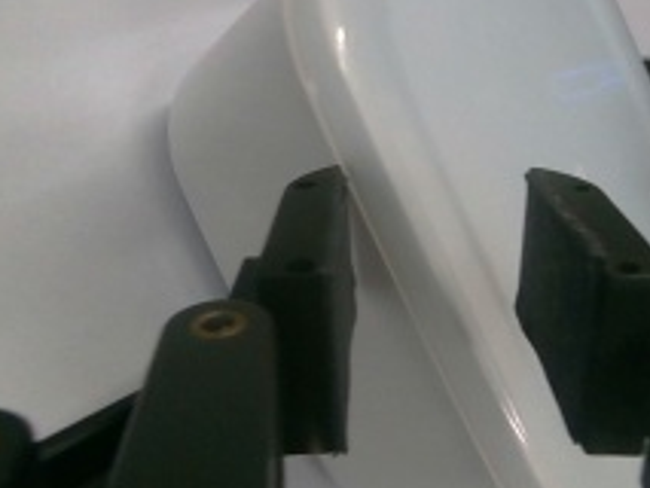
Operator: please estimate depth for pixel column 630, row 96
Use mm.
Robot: 156 mm
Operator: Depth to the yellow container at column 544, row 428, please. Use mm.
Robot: no yellow container in this image
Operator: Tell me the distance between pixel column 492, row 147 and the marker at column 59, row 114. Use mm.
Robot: no marker visible
